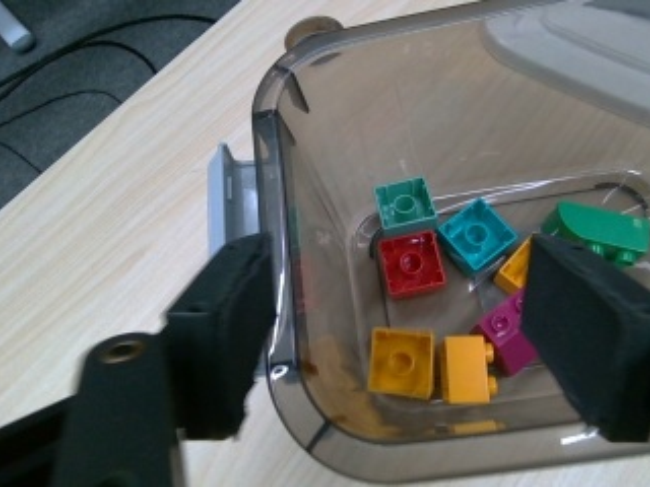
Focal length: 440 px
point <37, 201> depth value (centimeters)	34
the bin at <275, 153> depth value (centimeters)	17
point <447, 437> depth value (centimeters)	12
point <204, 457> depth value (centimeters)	25
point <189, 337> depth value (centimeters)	7
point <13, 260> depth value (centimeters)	33
